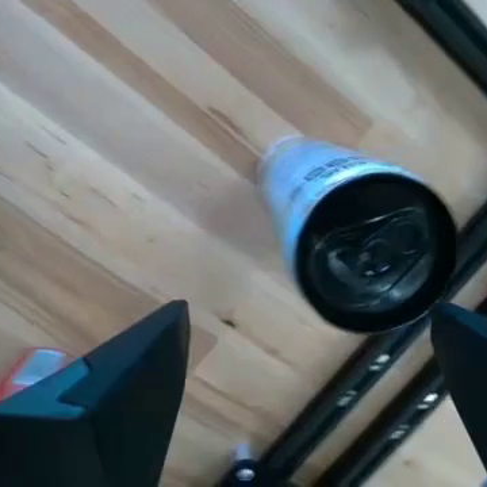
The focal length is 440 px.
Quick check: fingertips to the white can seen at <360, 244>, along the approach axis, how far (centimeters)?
The approach-axis offset between the TCP and the white can seen at <360, 244> is 3.6 cm.
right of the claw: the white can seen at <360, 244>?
yep
